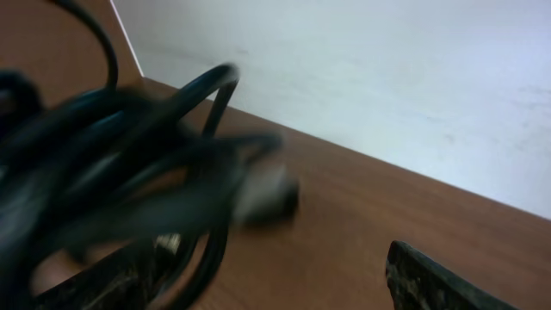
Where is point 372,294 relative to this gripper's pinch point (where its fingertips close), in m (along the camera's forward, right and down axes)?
(0.289, 0.137, 0.160)

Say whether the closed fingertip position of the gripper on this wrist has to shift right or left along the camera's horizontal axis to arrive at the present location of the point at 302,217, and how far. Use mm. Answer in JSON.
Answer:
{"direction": "right", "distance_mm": 51}

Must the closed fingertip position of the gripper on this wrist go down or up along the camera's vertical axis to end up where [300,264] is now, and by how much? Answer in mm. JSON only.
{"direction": "down", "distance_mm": 135}

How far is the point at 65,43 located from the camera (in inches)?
30.99

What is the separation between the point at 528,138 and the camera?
0.398 meters

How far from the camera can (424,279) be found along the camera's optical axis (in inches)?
2.80

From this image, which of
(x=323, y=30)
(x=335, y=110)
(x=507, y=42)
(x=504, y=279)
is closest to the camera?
(x=507, y=42)

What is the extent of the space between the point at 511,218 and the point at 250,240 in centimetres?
42.8

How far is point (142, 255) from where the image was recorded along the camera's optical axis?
8.4 centimetres

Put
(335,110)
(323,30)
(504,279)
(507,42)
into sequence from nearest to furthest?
(507,42), (504,279), (323,30), (335,110)

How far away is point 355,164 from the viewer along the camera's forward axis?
0.577 meters

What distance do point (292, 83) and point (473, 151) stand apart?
1.174 ft

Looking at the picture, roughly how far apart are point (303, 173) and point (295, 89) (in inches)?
7.27

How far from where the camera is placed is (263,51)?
0.602m

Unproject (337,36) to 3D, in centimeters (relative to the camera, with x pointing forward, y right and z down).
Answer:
(48.2, 11.1, -20.3)

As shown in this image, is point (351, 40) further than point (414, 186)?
No

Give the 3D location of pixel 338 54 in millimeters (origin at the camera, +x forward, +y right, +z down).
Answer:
(500, 117, -178)

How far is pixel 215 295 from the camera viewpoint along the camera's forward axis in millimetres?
403

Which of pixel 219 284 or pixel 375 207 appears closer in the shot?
pixel 219 284

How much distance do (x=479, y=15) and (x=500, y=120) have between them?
0.156 m

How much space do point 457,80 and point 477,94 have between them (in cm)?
3.4

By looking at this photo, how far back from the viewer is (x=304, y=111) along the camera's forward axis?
2.071ft

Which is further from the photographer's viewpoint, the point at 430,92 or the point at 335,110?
the point at 335,110

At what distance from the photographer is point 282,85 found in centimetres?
62.6

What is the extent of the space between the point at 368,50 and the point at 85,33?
2.679ft

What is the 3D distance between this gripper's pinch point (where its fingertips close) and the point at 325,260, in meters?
0.367

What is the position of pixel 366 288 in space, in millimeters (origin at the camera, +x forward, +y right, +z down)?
(392, 131, 190)
